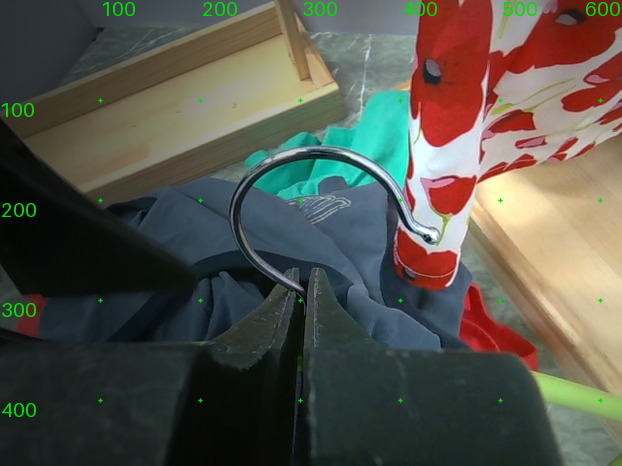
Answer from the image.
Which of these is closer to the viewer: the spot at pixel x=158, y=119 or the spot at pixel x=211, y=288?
The spot at pixel x=211, y=288.
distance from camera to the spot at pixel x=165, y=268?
Around 6.3 inches.
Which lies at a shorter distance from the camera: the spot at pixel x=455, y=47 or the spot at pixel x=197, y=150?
The spot at pixel x=455, y=47.
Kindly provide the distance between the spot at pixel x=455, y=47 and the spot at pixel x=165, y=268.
Around 5.6 inches.
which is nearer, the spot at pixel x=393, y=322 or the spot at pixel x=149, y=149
The spot at pixel x=393, y=322.
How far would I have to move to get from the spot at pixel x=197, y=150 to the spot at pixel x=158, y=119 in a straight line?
Around 5.9 inches.
